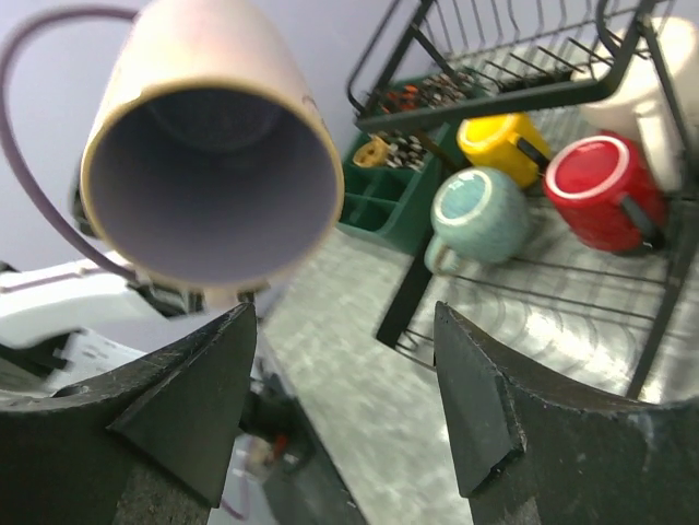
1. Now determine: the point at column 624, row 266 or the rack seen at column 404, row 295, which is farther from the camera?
rack seen at column 404, row 295
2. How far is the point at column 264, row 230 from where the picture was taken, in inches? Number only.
7.5
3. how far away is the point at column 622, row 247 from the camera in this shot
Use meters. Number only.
0.423
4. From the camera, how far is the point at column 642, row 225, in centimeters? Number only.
37.6
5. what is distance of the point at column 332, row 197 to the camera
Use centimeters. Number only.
16.0
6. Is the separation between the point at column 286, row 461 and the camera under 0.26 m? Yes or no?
no
